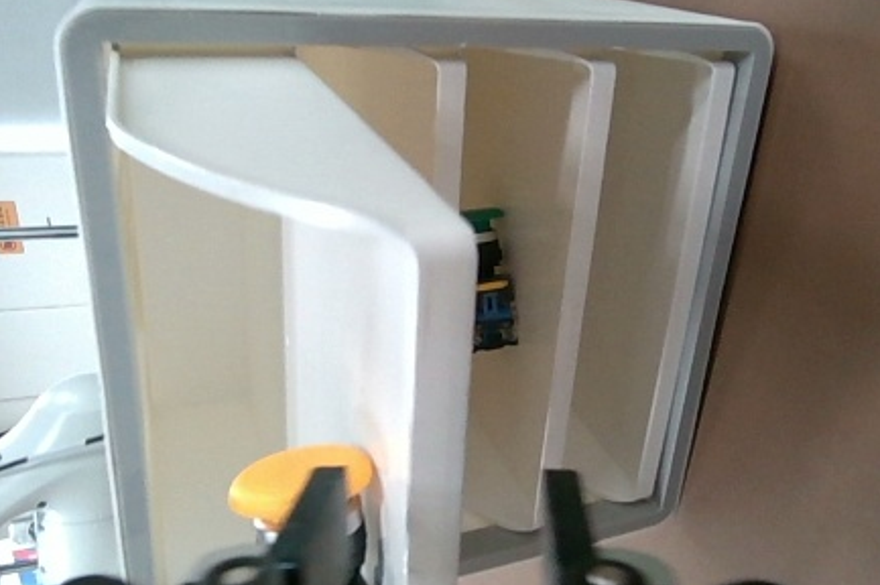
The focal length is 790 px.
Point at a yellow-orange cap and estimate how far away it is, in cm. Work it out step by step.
Position in the image: (269, 486)
Opposite edges: (232, 508), (367, 453)
Size in pixels = sqrt((367 - 232)**2 + (508 - 453)**2) = 146 px
Actual size ~ 3.4 cm
Depth = focal length * actual size / size in pixels = 790 * 3.4 / 146 = 18.4 cm
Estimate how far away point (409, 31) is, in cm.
28.7
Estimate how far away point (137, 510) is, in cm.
30.7
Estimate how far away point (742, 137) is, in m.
0.370
